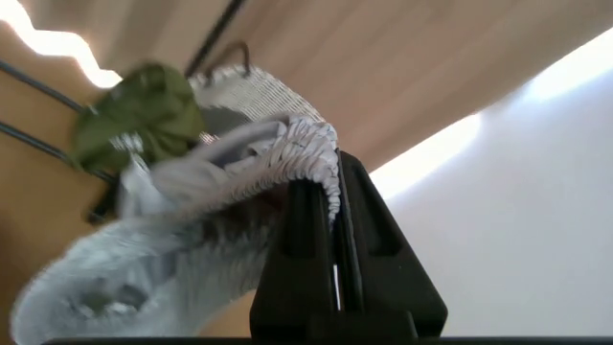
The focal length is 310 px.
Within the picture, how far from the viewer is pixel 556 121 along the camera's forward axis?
805 mm

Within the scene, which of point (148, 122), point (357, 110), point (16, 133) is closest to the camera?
point (148, 122)

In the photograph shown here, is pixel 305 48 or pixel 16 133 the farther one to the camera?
pixel 305 48

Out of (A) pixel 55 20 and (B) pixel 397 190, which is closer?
(A) pixel 55 20

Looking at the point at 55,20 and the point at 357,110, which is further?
the point at 357,110

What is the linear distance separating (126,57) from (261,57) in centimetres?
39.8

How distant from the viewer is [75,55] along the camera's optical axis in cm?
84.9

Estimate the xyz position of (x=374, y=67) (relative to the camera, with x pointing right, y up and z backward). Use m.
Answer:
(0.220, 0.335, -0.988)

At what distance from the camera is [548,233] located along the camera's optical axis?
0.746m

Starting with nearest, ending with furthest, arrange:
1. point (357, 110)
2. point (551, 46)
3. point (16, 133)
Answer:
point (16, 133), point (551, 46), point (357, 110)

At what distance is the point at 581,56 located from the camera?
2.774 feet

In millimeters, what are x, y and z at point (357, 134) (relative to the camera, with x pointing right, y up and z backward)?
(203, 147, -1198)

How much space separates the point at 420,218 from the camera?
96.8 centimetres

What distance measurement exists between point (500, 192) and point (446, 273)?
265mm

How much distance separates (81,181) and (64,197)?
0.051 meters

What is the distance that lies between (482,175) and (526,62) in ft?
1.206

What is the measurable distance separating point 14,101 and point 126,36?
0.317 m

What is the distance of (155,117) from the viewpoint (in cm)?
42.2

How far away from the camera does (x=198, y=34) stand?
0.872m

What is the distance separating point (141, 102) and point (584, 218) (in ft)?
3.072

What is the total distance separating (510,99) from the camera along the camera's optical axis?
0.901 metres

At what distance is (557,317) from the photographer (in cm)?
69.7

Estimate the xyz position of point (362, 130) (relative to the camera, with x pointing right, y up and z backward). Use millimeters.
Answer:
(219, 160, -1186)
